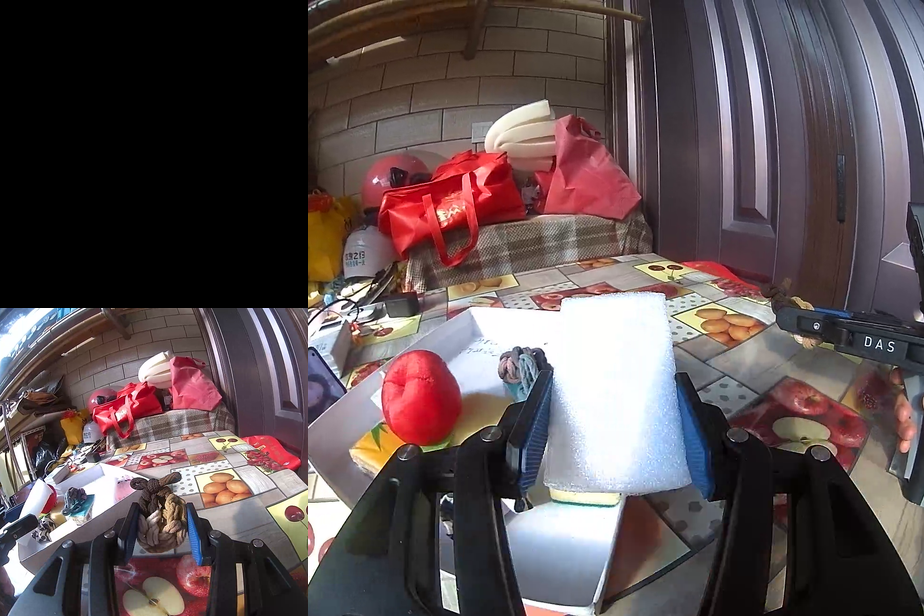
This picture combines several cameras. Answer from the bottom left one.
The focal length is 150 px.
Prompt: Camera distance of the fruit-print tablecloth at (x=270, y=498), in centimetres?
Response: 19.2 centimetres.

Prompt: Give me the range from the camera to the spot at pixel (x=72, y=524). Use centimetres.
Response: 20.6 centimetres.

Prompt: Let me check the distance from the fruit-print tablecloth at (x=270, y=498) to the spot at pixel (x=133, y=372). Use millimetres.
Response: 1155 millimetres.

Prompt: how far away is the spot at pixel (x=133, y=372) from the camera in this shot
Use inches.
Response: 38.6 inches.

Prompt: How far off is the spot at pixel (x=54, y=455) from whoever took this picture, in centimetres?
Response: 94.6 centimetres.

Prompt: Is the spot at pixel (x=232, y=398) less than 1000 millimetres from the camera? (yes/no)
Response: Yes.

